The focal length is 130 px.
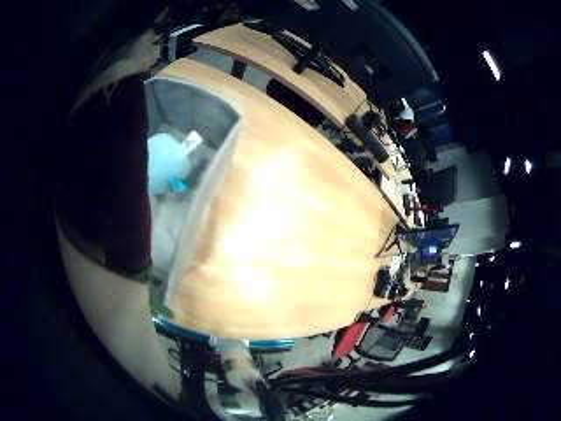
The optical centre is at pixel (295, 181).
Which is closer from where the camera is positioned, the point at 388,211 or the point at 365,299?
the point at 365,299

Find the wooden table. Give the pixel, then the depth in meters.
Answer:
[298, 211], 0.391 meters

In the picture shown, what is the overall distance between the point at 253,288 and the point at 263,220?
7.25 inches

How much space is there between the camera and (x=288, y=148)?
408mm

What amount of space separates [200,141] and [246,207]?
183 mm

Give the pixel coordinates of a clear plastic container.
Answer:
(197, 123)

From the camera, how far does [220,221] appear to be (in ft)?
0.92

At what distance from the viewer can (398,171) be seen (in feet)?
3.16

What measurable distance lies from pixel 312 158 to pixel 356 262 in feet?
1.55

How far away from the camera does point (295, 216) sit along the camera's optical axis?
383mm

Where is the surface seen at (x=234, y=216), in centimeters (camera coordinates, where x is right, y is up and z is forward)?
(-14.1, -5.7, 29.9)

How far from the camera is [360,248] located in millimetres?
523

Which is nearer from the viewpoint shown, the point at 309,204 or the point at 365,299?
the point at 309,204

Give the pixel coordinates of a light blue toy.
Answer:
[170, 162]

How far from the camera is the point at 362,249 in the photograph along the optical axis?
1.736 ft

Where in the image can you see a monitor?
(426, 237)

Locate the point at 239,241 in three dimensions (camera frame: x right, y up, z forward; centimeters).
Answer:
(-12.9, -11.6, 29.5)

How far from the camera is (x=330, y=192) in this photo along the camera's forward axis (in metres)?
0.47

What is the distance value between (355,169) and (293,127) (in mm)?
346

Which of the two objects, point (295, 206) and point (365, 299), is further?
point (365, 299)

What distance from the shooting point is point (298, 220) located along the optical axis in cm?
38.6
